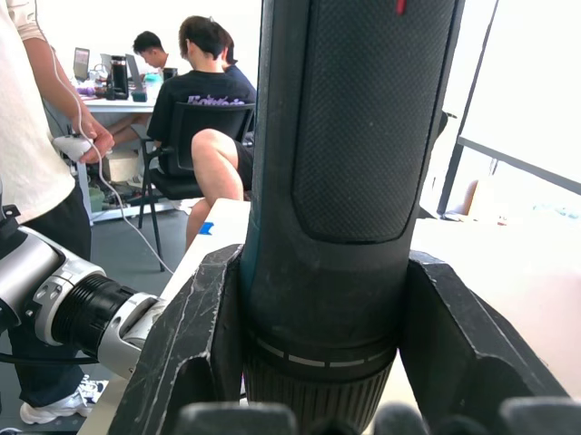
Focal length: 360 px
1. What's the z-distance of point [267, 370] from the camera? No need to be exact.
3 in
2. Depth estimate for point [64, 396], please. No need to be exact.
38 in
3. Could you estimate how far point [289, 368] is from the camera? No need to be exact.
3 in
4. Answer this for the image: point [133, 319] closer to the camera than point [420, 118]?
No
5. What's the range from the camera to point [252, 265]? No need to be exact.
3 in
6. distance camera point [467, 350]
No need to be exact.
2 in
